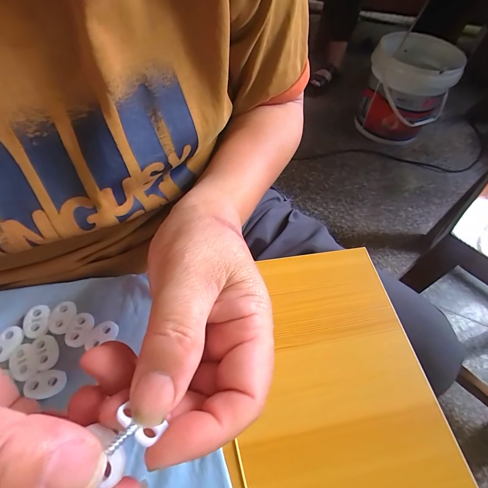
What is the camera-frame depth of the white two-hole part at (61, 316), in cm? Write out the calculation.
Edges: (70, 301), (52, 333)
True size across the line of sight ≈ 2.5 cm
Apparent size = √((70 − 52)² + (333 − 301)²) = 37 px
Focal length ≈ 290 px
Depth = focal length × true size ÷ apparent size = 290 × 2.5 ÷ 37 = 19.6 cm
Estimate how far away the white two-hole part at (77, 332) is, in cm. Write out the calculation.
Edges: (88, 313), (69, 346)
True size across the line of sight ≈ 2.5 cm
Apparent size = √((88 − 69)² + (346 − 313)²) = 38 px
Depth = focal length × true size ÷ apparent size = 290 × 2.5 ÷ 38 = 19.1 cm
